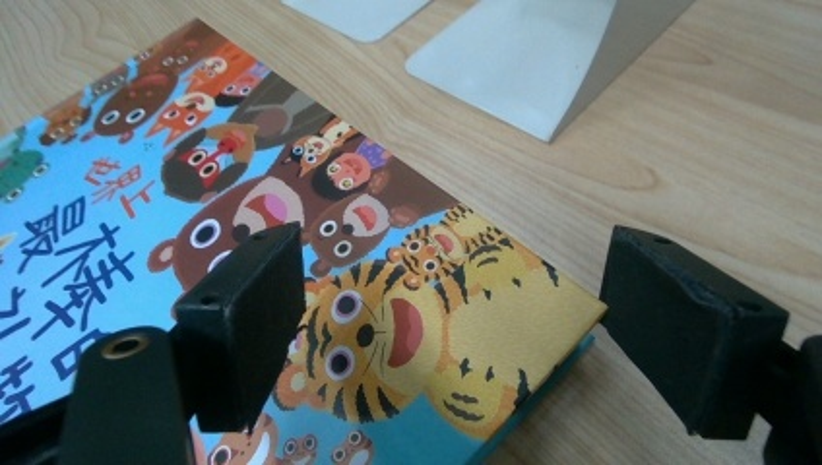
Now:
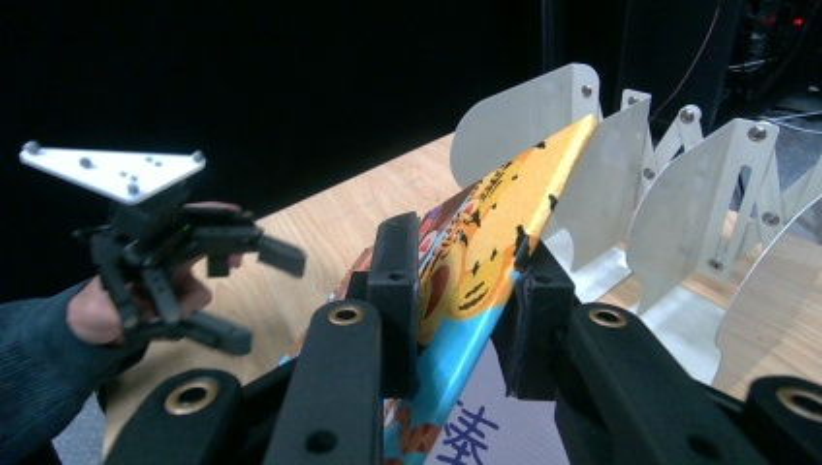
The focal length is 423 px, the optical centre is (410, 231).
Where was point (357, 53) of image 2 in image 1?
out of view
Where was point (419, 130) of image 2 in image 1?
out of view
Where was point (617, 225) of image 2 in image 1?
out of view
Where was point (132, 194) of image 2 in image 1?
out of view
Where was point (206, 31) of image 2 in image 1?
out of view
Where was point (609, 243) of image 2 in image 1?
out of view
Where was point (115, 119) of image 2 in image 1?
out of view
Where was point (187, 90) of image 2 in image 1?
out of view
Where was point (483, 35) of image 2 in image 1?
out of view
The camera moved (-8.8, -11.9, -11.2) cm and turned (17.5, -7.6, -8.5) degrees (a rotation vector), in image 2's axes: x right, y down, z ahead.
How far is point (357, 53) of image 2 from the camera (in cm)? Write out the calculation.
Match in image 1: out of view, so can't triangulate
Depth ≈ 100.0 cm
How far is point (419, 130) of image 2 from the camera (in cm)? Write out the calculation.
Match in image 1: out of view, so can't triangulate
Depth ≈ 120.2 cm
